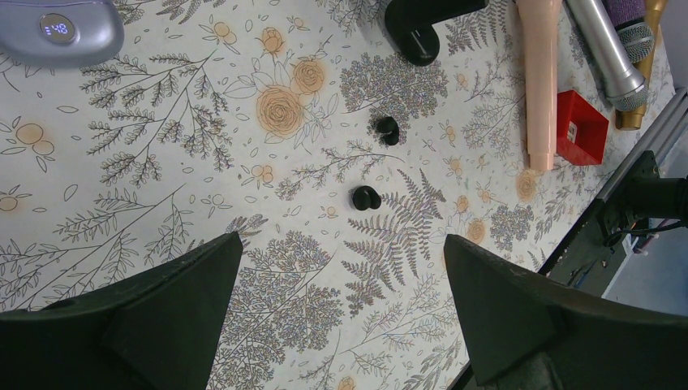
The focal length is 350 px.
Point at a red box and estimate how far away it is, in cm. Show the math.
Location: (581, 122)
Endpoints: (582, 165), (583, 98)
Span in pixels = √((583 − 582)² + (165 − 98)²) = 67 px
Physical span ≈ 8.8 cm
Depth = focal length × physical span ÷ span in pixels = 350 × 8.8 ÷ 67 = 46.0 cm
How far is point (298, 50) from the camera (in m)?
0.287
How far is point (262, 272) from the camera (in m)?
0.275
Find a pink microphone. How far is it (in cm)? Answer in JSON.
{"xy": [538, 19], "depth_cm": 39.8}
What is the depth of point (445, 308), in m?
0.372
